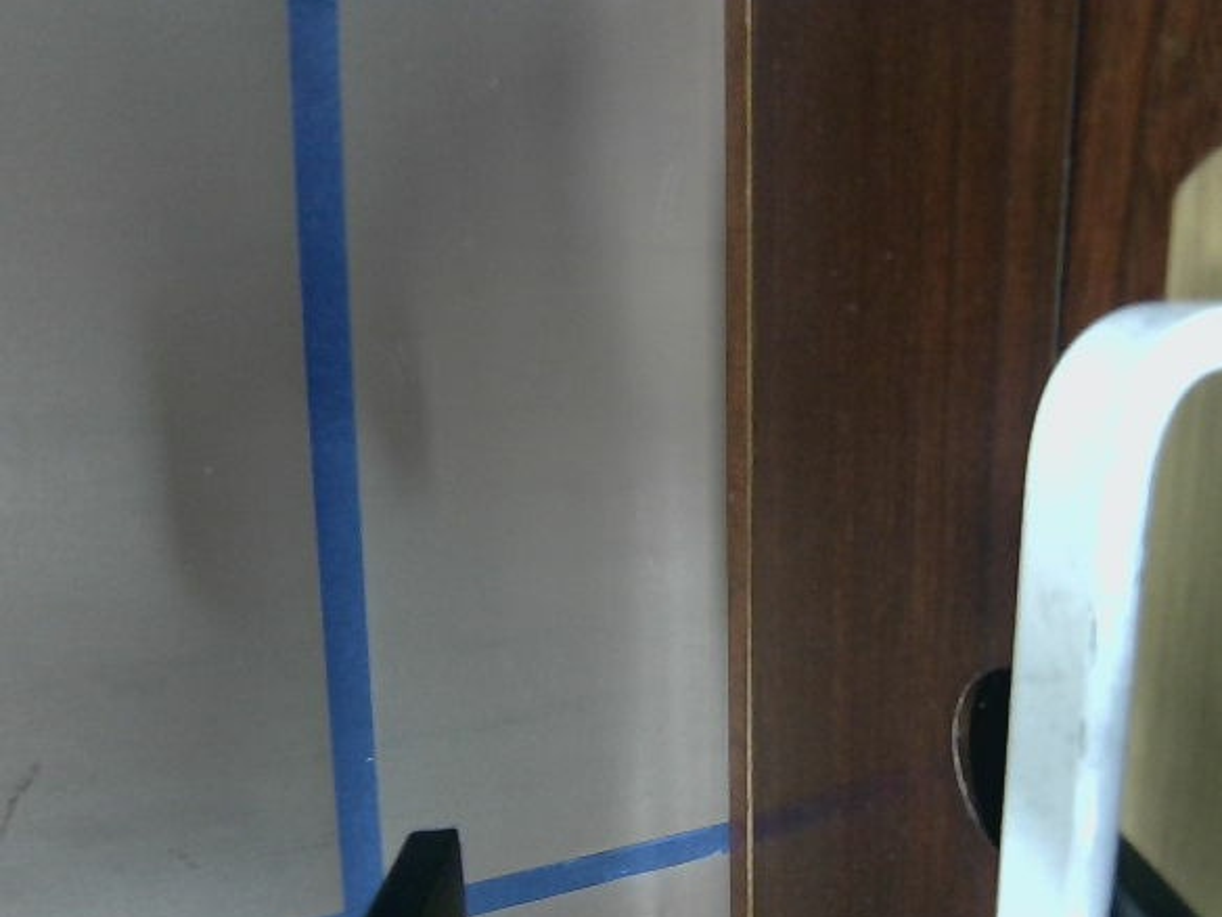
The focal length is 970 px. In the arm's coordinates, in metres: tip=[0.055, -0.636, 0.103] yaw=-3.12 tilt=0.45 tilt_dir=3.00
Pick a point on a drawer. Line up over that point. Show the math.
Drawer: at (1126, 183)
Spot straight below the gripper: (545, 649)
Offset right in the picture ≈ 0.055 m
Offset up in the picture ≈ 0.105 m
Picture right, in the arm's axes = (cos(yaw), sin(yaw)) = (cos(-3.12), sin(-3.12)) = (-1.000, -0.022)
Picture up, in the arm's axes = (-sin(yaw), cos(yaw)) = (0.022, -1.000)
Move = offset right × picture right + offset up × picture up = 0.055 × (-1.000, -0.022) + 0.105 × (0.022, -1.000) = (-0.053, -0.106) m
Target = tip + move = (0.055, -0.636) + (-0.053, -0.106) = (0.002, -0.742) m
Distance to move = √((-0.053)² + (-0.106)²) = 0.119 m
Lined up before the move (within 0.02 m)? 0.119 ≥ 0.02, so no
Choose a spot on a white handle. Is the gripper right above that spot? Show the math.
White handle: at (1066, 620)
Spot straight below the gripper: (545, 649)
Offset right in the picture ≈ 0.016 m
Offset up in the picture ≈ 0.050 m
Picture right, in the arm's axes = (cos(yaw), sin(yaw)) = (cos(-3.12), sin(-3.12)) = (-1.000, -0.022)
Picture up, in the arm's axes = (-sin(yaw), cos(yaw)) = (0.022, -1.000)
Move = offset right × picture right + offset up × picture up = 0.016 × (-1.000, -0.022) + 0.050 × (0.022, -1.000) = (-0.015, -0.050) m
Target = tip + move = (0.055, -0.636) + (-0.015, -0.050) = (0.040, -0.686) m
Distance to move = √((-0.015)² + (-0.050)²) = 0.052 m
Lined up (within 0.02 m)? 0.052 ≥ 0.02, so no
